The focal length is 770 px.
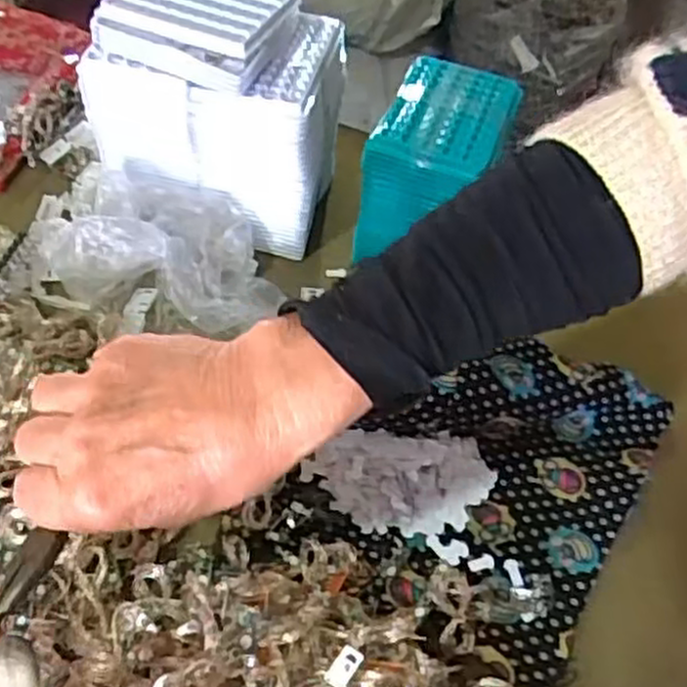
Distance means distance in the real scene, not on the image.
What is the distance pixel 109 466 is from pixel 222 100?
0.354 m

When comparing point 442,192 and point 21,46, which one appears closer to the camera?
point 442,192

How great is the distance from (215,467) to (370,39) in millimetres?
1597

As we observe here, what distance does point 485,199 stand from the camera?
12.20 inches

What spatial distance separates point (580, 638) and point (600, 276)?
294 mm

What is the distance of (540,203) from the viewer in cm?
30.5

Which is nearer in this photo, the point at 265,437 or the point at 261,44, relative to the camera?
the point at 265,437

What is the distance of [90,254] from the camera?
581 millimetres

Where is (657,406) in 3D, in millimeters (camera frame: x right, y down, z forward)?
(234, 46, 608)

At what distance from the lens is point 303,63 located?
58.6cm

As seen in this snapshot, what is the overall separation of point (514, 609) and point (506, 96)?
386 mm

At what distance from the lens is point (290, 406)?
0.295 m

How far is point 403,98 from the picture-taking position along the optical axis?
62.3 cm

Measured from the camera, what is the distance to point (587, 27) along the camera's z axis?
5.404 ft

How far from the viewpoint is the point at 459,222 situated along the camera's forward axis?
12.23 inches

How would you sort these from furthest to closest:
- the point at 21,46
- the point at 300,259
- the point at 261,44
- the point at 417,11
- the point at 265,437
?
the point at 417,11 → the point at 21,46 → the point at 300,259 → the point at 261,44 → the point at 265,437

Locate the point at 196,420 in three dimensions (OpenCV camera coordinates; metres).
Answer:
(-0.056, 0.029, 0.295)

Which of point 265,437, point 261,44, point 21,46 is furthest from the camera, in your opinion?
point 21,46

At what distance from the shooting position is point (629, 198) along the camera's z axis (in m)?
0.301

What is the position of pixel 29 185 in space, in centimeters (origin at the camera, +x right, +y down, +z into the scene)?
(-29.2, -14.8, 69.5)

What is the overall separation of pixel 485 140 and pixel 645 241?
306 mm

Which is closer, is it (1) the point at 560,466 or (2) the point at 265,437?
(2) the point at 265,437

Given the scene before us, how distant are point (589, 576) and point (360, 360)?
321 millimetres
